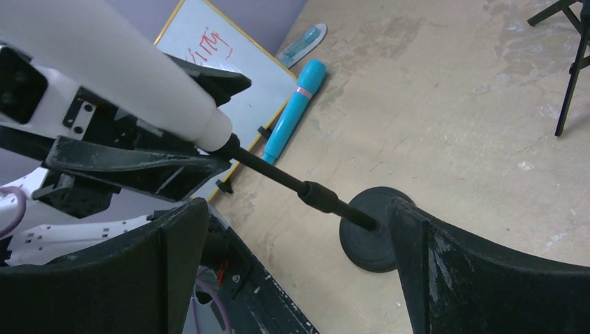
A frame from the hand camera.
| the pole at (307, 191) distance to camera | 28.8 cm |
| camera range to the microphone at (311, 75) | 56.5 cm |
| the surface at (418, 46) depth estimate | 46.3 cm |
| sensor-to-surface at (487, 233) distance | 30.7 cm |
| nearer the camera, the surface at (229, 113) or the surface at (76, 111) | the surface at (76, 111) |
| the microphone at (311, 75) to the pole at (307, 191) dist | 34.1 cm |
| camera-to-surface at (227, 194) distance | 67.1 cm |
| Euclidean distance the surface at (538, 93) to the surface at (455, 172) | 11.9 cm |
